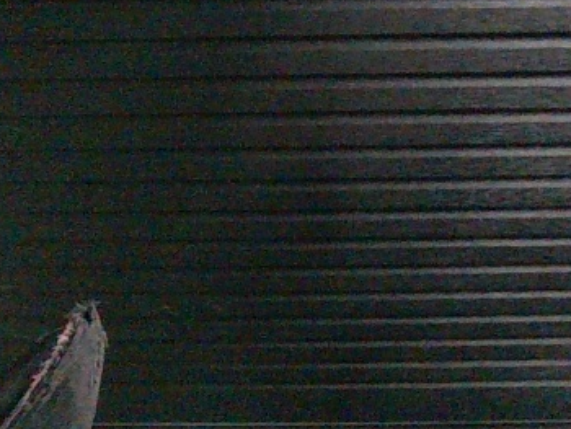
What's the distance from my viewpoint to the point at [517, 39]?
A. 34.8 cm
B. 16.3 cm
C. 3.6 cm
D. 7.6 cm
A.
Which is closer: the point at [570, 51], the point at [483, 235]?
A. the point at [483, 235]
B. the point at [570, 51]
B.
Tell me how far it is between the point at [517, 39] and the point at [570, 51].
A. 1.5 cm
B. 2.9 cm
B.
